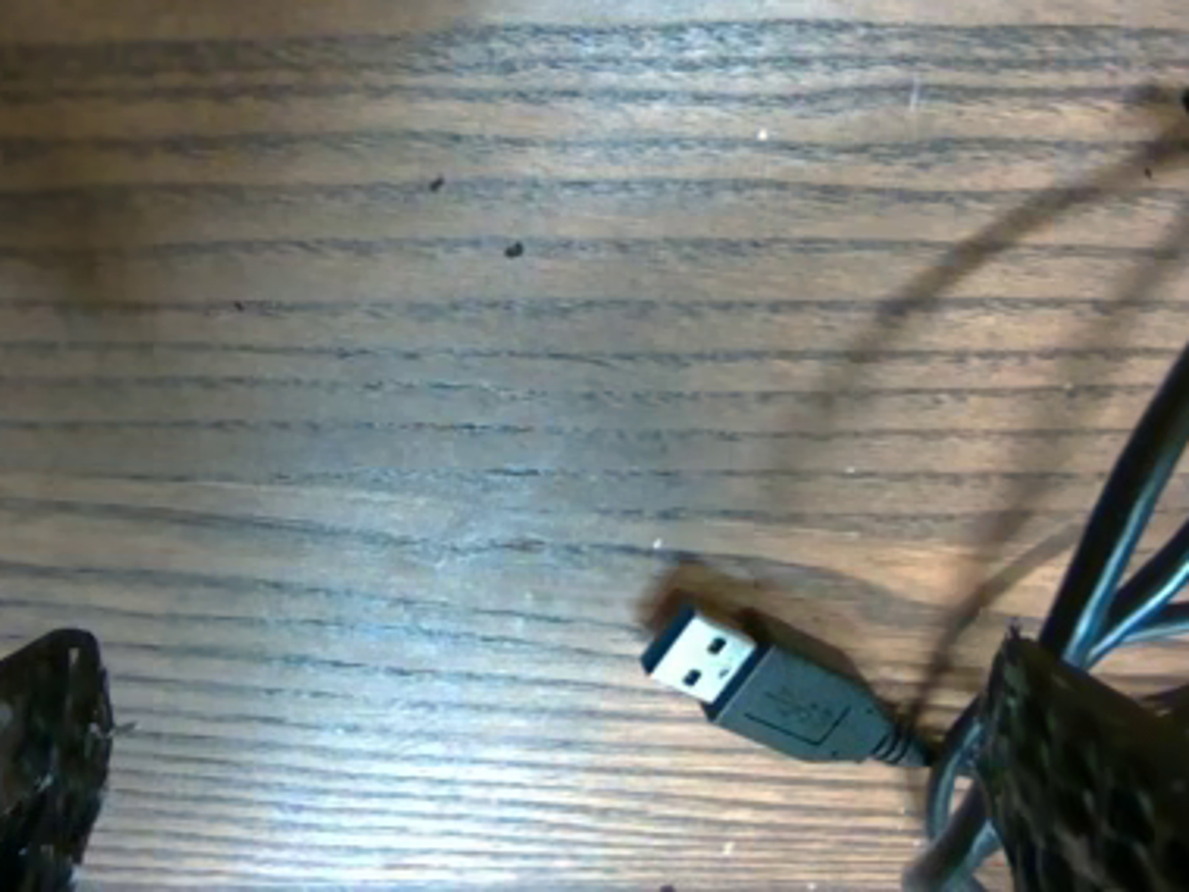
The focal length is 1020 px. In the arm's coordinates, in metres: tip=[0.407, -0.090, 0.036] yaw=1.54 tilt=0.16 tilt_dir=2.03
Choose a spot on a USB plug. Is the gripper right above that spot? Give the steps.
USB plug: pixel (780, 690)
Where the gripper would land: (503, 464)
Gap right in the picture ≈ 0.040 m
Gap up in the picture ≈ -0.038 m
Picture right, in the arm's axes = (cos(yaw), sin(yaw)) = (cos(1.54), sin(1.54)) = (0.031, 1.000)
Picture up, in the arm's axes = (-sin(yaw), cos(yaw)) = (-1.000, 0.031)
Move = gap right × picture right + gap up × picture up = 0.040 × (0.031, 1.000) + (-0.038) × (-1.000, 0.031) = (0.039, 0.039) m
New position = tip + move = (0.407, -0.090) + (0.039, 0.039) = (0.446, -0.051) m
Length of the move = √(0.039² + 0.039²) = 0.055 m
Lined up (within 0.02 m)? 0.055 ≥ 0.02, so no
